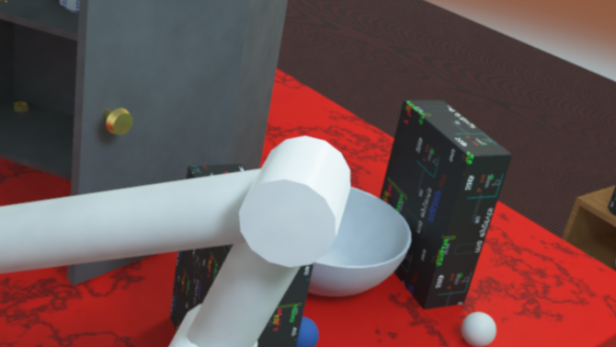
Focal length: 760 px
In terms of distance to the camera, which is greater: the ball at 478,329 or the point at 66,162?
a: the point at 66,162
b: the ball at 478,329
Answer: a
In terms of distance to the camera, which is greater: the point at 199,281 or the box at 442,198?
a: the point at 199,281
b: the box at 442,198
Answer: b
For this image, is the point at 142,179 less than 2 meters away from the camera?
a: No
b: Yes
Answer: b
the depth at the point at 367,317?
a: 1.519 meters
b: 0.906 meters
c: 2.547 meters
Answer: b
